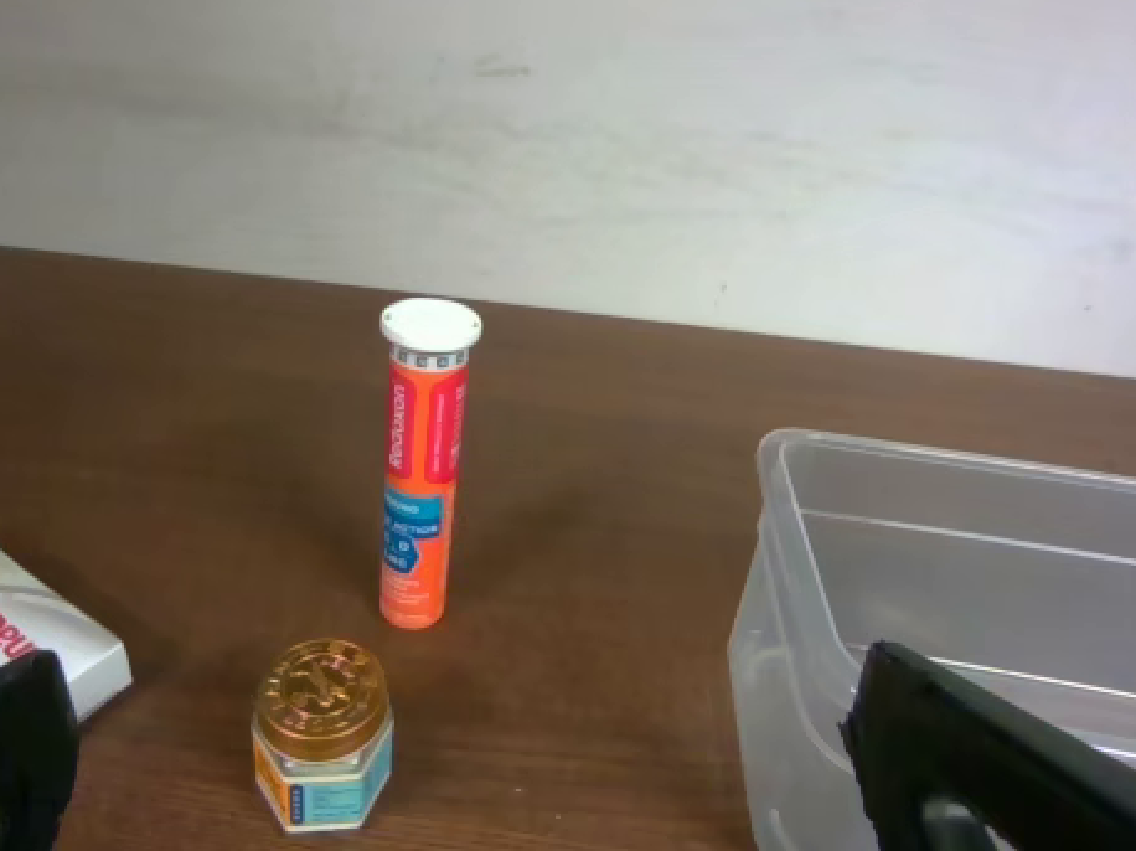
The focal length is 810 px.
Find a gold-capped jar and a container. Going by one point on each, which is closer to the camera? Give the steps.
Gold-capped jar: pixel (323, 705), depth ≈ 23.8 cm
Container: pixel (427, 326), depth ≈ 27.7 cm
Depths: 23.8 < 27.7
Closer: gold-capped jar
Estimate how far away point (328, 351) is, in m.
0.54
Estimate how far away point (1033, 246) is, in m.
0.57
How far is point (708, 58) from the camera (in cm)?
53.7
